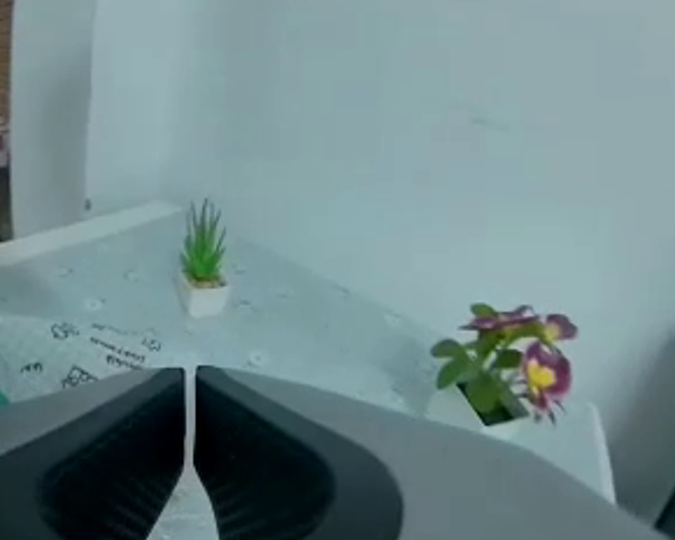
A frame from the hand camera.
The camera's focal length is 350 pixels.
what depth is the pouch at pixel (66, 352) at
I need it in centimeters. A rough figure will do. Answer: Approximately 21 cm.
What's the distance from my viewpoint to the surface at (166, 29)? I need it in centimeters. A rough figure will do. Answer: I'd estimate 52 cm.
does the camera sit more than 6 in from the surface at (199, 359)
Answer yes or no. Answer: Yes.
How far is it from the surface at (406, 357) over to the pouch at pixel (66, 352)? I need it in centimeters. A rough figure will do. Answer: I'd say 39 cm.
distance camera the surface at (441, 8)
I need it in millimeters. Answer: Close to 426 mm.
